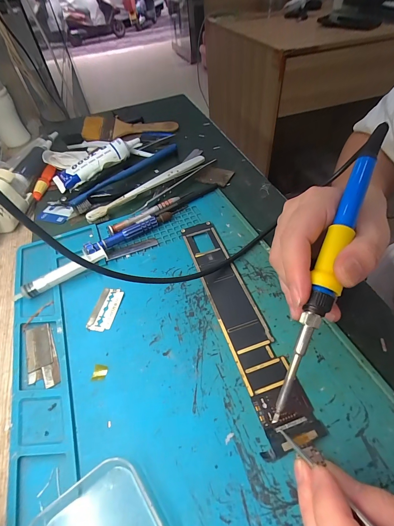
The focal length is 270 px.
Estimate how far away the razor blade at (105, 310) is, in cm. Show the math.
Edge pixels: (116, 288), (96, 332)
Real size across the view: about 4.3 cm
Size in the image = sqrt((116 - 96)^2 + (332 - 288)^2) = 48 px
Distance from the camera = focal length * real size / size in the image = 270 * 4.3 / 48 = 24.2 cm
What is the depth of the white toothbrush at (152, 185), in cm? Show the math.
Edge pixels: (86, 219), (203, 157)
Real size across the view: about 17.4 cm
Size in the image = sqrt((203 - 86)^2 + (219 - 157)^2) = 132 px
Distance from the camera = focal length * real size / size in the image = 270 * 17.4 / 132 = 35.6 cm
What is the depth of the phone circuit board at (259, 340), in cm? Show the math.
Edge pixels: (190, 227), (291, 452)
Real size across the view: about 21.3 cm
Size in the image = sqrt((291 - 190)^2 + (452 - 227)^2) = 247 px
Distance from the camera = focal length * real size / size in the image = 270 * 21.3 / 247 = 23.3 cm
